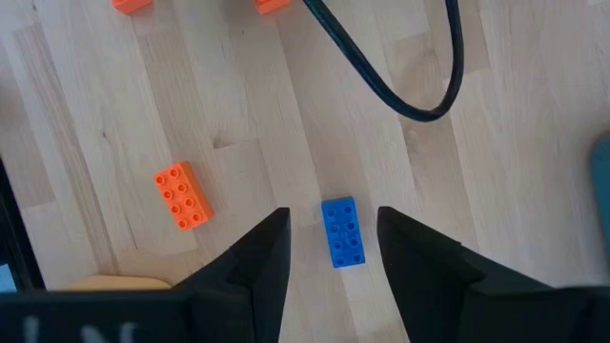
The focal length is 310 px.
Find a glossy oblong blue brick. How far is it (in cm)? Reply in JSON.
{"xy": [342, 232], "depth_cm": 29.9}
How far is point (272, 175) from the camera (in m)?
0.32
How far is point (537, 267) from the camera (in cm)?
31.3
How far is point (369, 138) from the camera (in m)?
0.31
